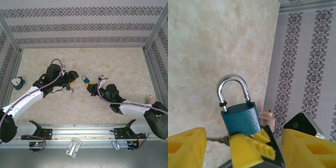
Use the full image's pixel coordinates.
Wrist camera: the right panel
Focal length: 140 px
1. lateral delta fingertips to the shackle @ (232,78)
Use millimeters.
Left: 13 mm
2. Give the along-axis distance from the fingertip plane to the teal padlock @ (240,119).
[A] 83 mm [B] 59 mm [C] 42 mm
C
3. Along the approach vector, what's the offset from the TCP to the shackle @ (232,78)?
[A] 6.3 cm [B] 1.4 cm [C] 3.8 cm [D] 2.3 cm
A
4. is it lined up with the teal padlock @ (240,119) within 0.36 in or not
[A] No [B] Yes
A
